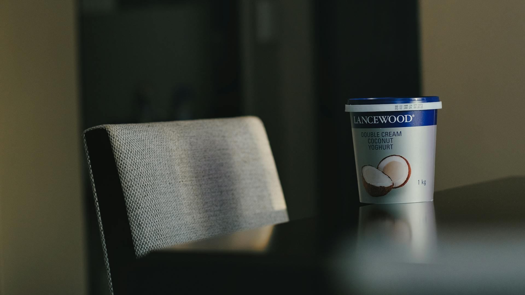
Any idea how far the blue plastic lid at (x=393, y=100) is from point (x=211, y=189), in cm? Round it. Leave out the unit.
37
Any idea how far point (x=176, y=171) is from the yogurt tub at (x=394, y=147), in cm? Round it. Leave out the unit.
35
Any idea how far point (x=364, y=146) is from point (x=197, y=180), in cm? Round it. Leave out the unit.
31
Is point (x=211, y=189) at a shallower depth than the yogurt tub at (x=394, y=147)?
Nope.
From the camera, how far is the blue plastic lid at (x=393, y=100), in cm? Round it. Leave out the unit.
118
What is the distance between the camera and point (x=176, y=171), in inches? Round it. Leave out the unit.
53
